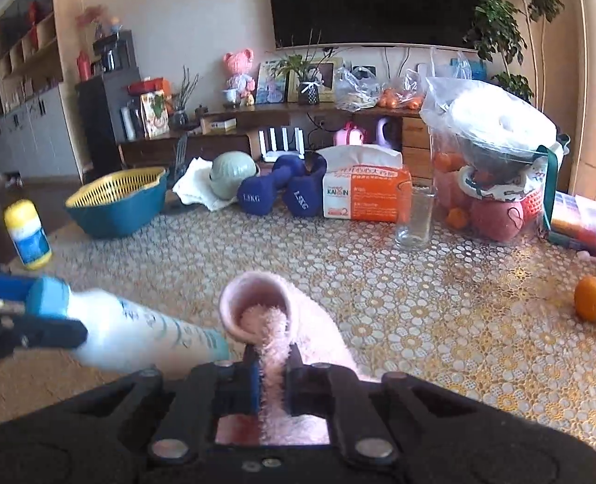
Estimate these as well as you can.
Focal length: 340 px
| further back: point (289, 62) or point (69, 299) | point (289, 62) |
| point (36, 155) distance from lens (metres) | 2.92 |
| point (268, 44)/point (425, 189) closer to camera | point (425, 189) |
